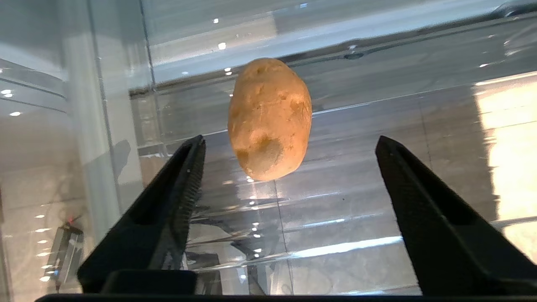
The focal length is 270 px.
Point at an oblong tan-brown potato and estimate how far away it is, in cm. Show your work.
Location: (269, 120)
Endpoints: (264, 180), (274, 59)
Apparent span = sqrt((274 - 264)**2 + (180 - 59)**2) = 121 px
True span ~ 8.6 cm
Depth = focal length * true span / apparent span = 270 * 8.6 / 121 = 19.2 cm
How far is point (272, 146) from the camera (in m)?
0.18
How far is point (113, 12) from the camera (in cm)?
21.3
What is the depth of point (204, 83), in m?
0.31
